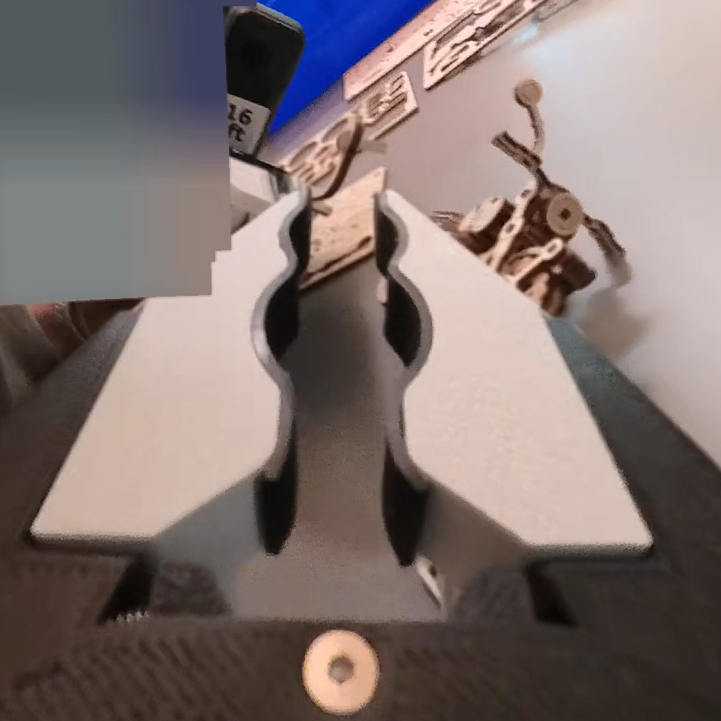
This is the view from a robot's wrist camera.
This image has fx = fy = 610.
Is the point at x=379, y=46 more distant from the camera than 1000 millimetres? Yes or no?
No.

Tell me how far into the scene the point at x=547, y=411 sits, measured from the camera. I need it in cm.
8.1 centimetres.

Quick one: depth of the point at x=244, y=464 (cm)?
7.4 centimetres.

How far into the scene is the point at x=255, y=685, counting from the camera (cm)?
5.5 centimetres.

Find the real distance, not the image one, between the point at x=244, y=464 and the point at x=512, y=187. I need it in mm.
243 millimetres.

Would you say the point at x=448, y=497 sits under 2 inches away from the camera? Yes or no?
No.

